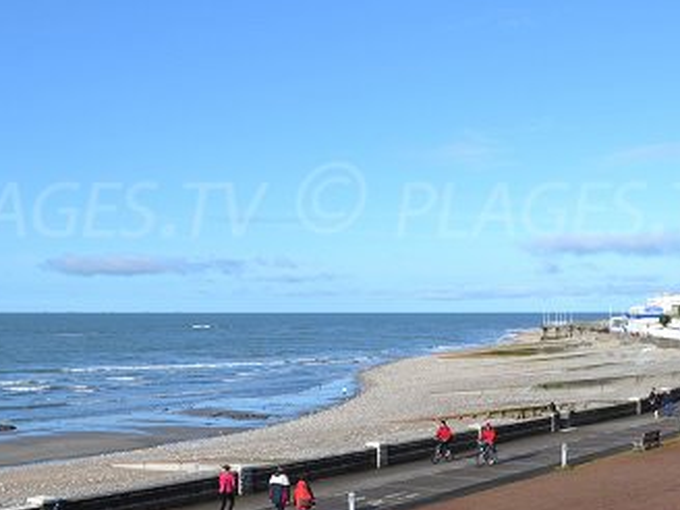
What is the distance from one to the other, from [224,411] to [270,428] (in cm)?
1231

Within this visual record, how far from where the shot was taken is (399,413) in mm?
60791

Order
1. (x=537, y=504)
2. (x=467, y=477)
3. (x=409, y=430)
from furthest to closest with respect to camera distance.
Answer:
(x=409, y=430), (x=467, y=477), (x=537, y=504)

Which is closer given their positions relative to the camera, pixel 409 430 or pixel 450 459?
pixel 450 459

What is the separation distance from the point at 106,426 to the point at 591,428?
31.5 metres

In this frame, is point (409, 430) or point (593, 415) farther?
point (409, 430)

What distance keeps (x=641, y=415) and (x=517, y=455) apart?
1480 cm

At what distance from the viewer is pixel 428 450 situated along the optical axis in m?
31.9

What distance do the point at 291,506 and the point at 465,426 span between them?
1041 inches

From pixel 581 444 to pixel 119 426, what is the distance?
112 ft

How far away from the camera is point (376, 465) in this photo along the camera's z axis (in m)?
29.8

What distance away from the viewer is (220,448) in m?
46.7

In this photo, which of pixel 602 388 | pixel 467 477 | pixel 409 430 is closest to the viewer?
pixel 467 477

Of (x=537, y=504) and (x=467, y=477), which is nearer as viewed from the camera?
(x=537, y=504)

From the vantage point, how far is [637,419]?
43.4 metres

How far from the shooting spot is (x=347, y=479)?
91.7ft

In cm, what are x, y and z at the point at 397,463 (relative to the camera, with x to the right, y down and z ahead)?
(164, 597, 3060)

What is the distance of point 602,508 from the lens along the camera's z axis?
2242cm

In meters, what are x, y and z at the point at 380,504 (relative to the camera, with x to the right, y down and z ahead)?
(0.91, 5.61, 24.03)

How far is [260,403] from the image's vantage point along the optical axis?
246 ft

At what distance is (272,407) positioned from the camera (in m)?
71.8

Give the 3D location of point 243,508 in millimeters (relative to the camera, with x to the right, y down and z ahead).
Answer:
(-2141, 5670, 24013)

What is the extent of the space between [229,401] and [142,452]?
98.2 feet
